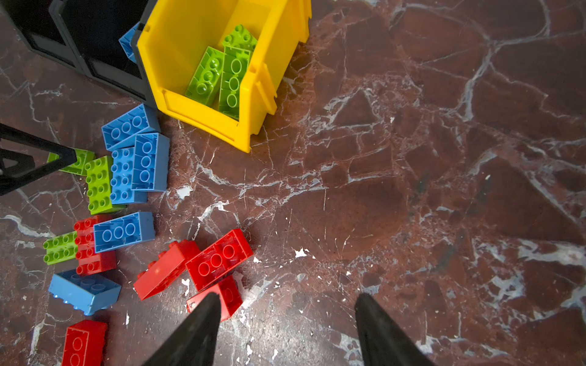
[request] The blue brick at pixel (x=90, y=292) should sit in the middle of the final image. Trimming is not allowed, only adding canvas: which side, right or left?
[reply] left
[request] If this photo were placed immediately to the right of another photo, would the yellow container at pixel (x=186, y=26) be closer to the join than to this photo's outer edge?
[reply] yes
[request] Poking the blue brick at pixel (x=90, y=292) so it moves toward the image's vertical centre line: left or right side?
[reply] left
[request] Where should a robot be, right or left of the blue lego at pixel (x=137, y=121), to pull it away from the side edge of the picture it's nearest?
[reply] right
